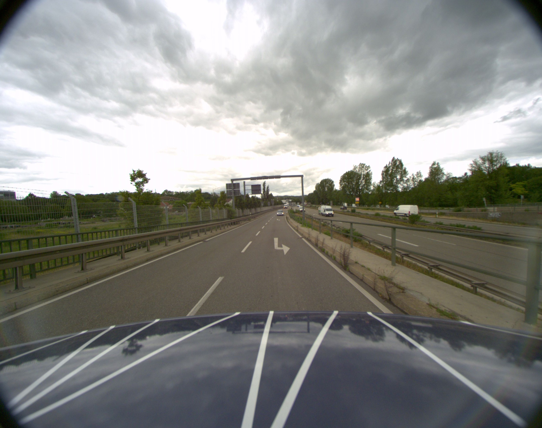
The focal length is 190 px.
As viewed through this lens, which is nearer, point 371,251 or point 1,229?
point 1,229

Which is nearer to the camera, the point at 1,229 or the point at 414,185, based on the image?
the point at 1,229

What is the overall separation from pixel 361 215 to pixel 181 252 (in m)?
40.7

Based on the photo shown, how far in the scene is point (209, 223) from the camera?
17.0 m

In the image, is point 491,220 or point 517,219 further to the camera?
point 491,220

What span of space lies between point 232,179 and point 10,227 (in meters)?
26.5

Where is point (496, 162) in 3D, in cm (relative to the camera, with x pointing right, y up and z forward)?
(4773, 1135, 4043)

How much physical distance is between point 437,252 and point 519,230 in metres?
18.4

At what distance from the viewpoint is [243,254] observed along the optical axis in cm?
812

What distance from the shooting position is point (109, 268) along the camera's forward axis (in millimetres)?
5981

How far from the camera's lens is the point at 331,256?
6.51 m

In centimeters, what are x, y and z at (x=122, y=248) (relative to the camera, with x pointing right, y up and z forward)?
(-505, -108, 643)

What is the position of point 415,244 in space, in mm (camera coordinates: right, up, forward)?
(12584, -2477, 16662)

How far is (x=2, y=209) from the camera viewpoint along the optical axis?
14.4 ft

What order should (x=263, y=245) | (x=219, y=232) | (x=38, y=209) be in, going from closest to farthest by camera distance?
1. (x=38, y=209)
2. (x=263, y=245)
3. (x=219, y=232)

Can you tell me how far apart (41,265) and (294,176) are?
2803 cm

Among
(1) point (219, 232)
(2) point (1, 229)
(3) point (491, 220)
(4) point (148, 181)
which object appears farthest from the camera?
(3) point (491, 220)

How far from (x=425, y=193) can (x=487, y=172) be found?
2564cm

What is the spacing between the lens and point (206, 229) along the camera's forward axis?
46.5 feet

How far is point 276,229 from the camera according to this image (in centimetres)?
1927

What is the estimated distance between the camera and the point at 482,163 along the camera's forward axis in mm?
42788

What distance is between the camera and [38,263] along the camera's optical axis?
420 cm

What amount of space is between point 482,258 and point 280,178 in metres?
23.4
